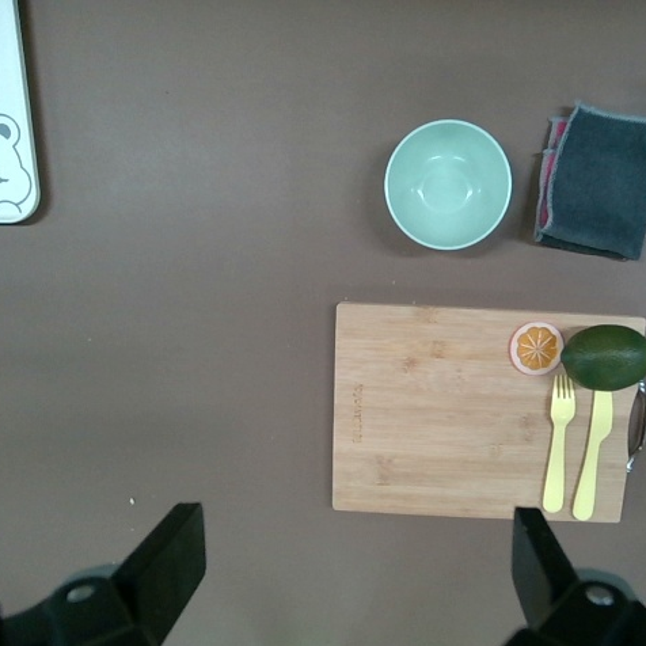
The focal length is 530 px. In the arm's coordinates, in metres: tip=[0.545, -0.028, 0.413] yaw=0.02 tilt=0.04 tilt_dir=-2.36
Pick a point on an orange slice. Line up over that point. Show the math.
Orange slice: pixel (538, 342)
Spot straight below the gripper: (396, 328)
Gap right in the picture ≈ 0.150 m
Gap up in the picture ≈ -0.015 m
Picture right, in the arm's axes = (cos(yaw), sin(yaw)) = (cos(0.02), sin(0.02)) = (1.000, 0.020)
Picture up, in the arm's axes = (-sin(yaw), cos(yaw)) = (-0.020, 1.000)
Move = gap right × picture right + gap up × picture up = 0.150 × (1.000, 0.020) + (-0.015) × (-0.020, 1.000) = (0.150, -0.012) m
Goal = tip + move = (0.545, -0.028) + (0.150, -0.012) = (0.695, -0.040) m
Length of the move = √(0.150² + (-0.012)²) = 0.150 m
Lined up to begin with (within 0.02 m)? 0.150 ≥ 0.02, so no
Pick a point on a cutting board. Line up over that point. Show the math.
Cutting board: pixel (444, 430)
Spot straight below the gripper: (396, 328)
Gap right in the picture ≈ 0.052 m
Gap up in the picture ≈ -0.114 m
Picture right, in the arm's axes = (cos(yaw), sin(yaw)) = (cos(0.02), sin(0.02)) = (1.000, 0.020)
Picture up, in the arm's axes = (-sin(yaw), cos(yaw)) = (-0.020, 1.000)
Move = gap right × picture right + gap up × picture up = 0.052 × (1.000, 0.020) + (-0.114) × (-0.020, 1.000) = (0.054, -0.113) m
Goal = tip + move = (0.545, -0.028) + (0.054, -0.113) = (0.599, -0.141) m
Length of the move = √(0.054² + (-0.113)²) = 0.125 m
Lined up to begin with (within 0.02 m)? 0.125 ≥ 0.02, so no
